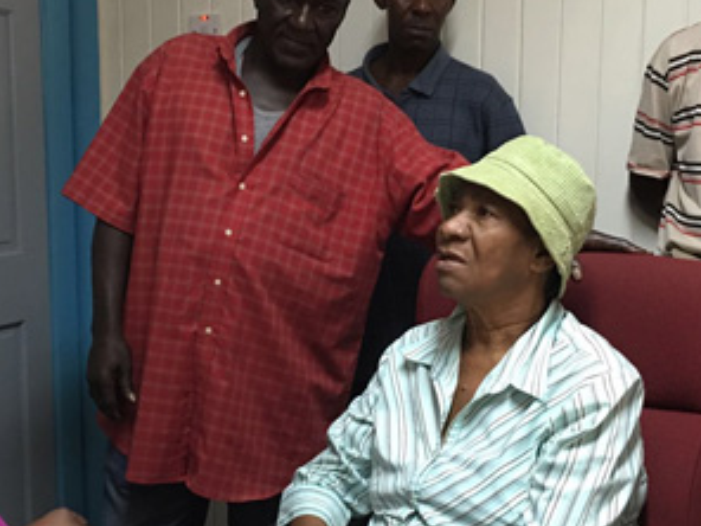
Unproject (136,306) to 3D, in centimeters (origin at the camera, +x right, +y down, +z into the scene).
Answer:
(-45, 9, 209)

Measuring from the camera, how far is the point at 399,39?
2314 millimetres

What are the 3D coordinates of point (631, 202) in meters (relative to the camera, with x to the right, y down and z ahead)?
(0.65, -0.14, 2.33)

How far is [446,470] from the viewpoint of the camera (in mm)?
1521

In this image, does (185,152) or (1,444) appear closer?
(185,152)

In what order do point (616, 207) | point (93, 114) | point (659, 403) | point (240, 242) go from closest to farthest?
point (659, 403)
point (240, 242)
point (616, 207)
point (93, 114)

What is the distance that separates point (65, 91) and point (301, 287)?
48.6 inches

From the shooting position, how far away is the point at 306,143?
202cm

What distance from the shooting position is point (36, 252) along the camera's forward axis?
2.79m

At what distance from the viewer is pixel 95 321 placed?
209cm

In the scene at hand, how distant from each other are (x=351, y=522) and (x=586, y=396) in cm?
49

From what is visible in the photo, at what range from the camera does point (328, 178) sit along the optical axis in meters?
2.02

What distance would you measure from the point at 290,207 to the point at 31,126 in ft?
3.63

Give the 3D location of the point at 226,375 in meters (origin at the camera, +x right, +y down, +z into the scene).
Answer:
(-0.25, 0.23, 2.03)

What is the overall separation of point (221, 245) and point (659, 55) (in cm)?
101

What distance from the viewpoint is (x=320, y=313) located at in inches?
80.2

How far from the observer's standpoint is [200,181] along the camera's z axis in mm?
2005

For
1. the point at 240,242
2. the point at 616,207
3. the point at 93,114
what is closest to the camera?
the point at 240,242

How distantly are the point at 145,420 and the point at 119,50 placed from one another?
1311mm

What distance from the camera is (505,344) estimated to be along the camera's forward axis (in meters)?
1.64

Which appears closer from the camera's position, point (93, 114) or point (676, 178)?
point (676, 178)

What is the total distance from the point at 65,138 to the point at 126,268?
879 millimetres

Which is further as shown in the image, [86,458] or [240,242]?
[86,458]
